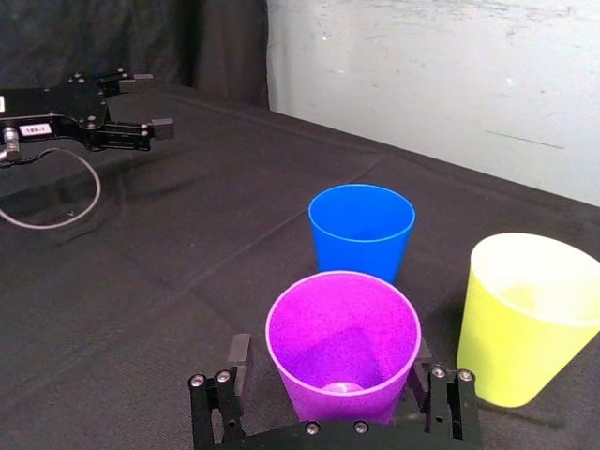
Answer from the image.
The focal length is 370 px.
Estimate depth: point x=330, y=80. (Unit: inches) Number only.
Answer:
33.6
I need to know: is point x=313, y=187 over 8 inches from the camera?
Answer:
Yes.
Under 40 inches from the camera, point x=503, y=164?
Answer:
Yes.
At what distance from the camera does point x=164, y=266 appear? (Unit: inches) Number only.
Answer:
12.2
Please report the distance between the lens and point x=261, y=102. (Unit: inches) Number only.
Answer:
33.3
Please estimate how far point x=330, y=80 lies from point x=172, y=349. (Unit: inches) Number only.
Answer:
29.9
